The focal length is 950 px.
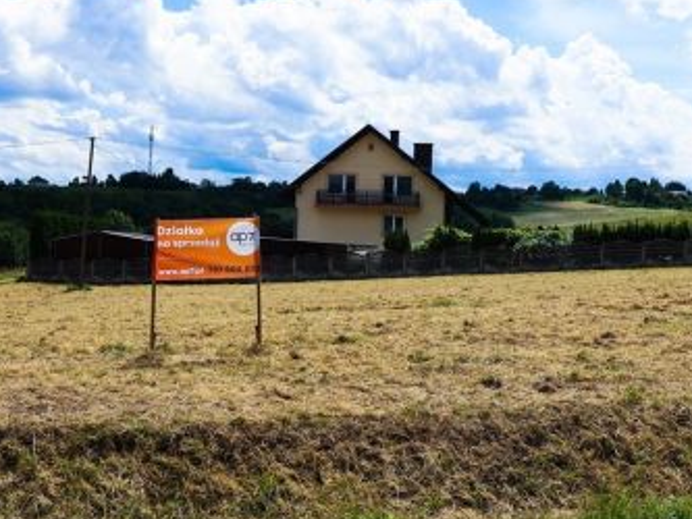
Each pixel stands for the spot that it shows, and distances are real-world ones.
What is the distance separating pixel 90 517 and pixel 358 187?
5859 cm

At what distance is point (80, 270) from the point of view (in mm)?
54671

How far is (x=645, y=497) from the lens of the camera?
898 centimetres

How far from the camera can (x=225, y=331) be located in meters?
19.6

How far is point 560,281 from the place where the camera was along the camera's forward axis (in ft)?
131

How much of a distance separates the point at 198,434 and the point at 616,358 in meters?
7.06

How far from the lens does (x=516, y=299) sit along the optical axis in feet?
92.9

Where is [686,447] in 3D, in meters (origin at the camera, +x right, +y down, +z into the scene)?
(3.08, 1.72, 9.90)

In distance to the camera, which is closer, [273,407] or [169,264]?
[273,407]

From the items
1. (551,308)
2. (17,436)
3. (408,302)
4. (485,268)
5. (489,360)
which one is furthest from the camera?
(485,268)

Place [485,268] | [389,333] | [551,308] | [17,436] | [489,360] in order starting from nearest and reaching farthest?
[17,436] → [489,360] → [389,333] → [551,308] → [485,268]

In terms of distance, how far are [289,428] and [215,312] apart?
1661 centimetres

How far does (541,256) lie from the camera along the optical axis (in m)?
50.0

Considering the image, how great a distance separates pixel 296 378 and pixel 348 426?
307 centimetres

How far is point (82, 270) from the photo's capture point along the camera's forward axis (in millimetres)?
54453

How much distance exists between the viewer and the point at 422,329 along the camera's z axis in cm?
1890

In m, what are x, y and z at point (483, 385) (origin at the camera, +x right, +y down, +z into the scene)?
(1.51, 1.44, 11.77)

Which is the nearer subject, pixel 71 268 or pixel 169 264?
pixel 169 264

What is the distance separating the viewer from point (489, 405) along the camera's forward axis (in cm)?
1042

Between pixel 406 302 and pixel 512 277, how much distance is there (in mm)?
16738

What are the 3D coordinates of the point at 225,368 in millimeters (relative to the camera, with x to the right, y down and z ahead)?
(-1748, 1552, 13609)

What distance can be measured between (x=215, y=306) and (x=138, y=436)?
20.1 m

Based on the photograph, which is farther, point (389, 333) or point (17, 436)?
point (389, 333)
